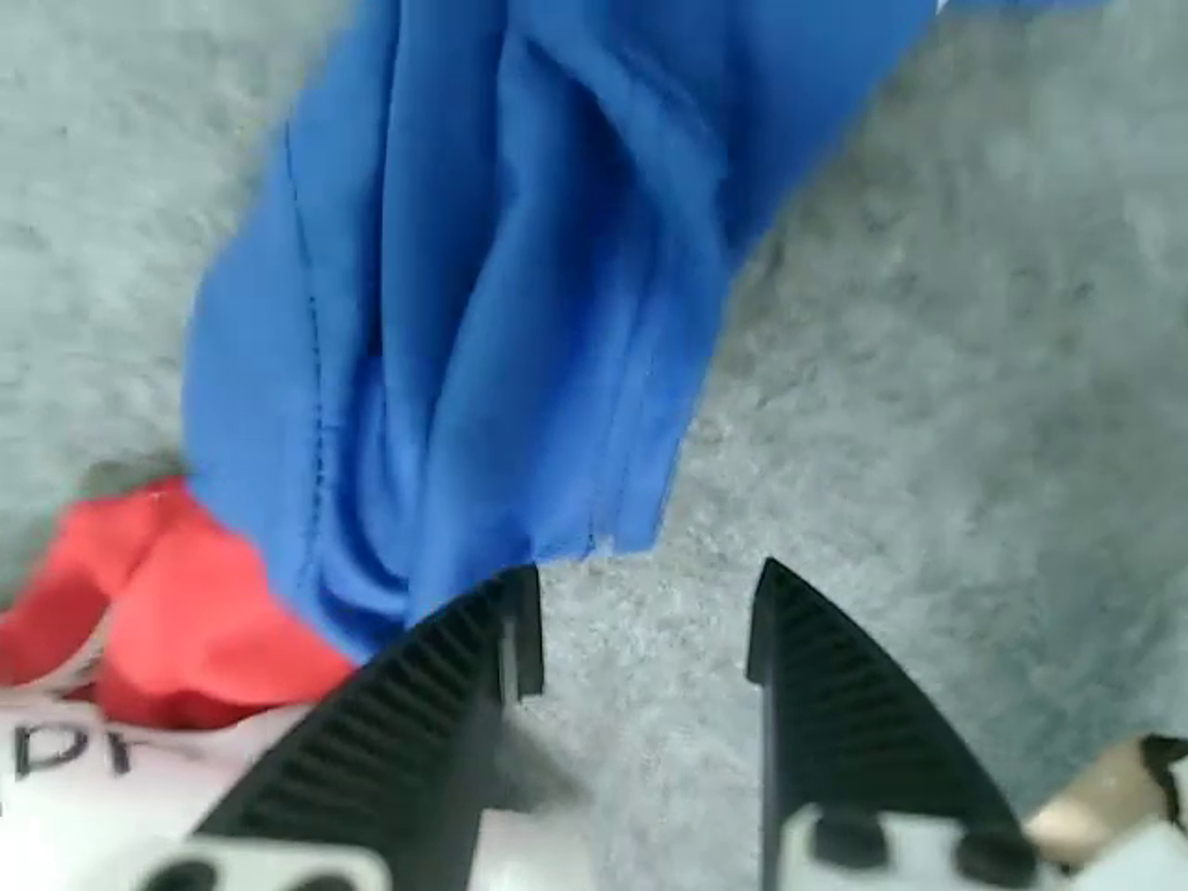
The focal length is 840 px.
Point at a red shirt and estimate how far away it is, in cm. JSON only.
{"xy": [151, 615], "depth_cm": 17.4}
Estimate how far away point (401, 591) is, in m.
0.17
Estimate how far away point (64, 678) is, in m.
0.20
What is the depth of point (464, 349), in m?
0.17
